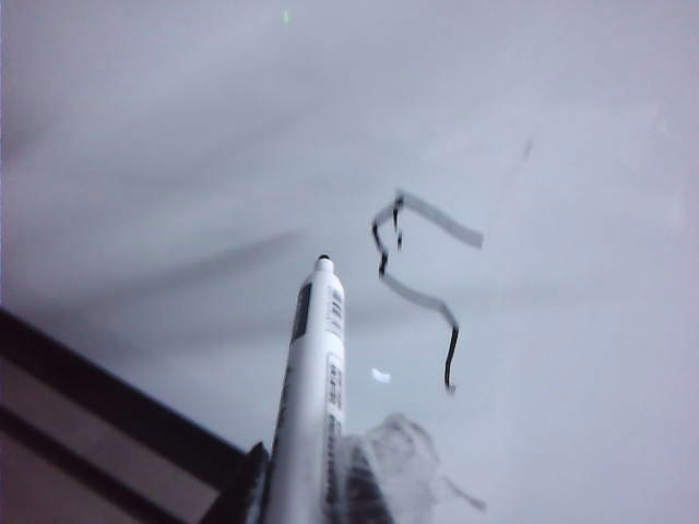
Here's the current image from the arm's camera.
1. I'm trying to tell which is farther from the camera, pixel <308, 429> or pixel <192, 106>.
pixel <192, 106>
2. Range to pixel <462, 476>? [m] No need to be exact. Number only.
0.31
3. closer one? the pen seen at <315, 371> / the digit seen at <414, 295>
pen
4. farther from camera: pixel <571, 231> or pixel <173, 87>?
pixel <173, 87>
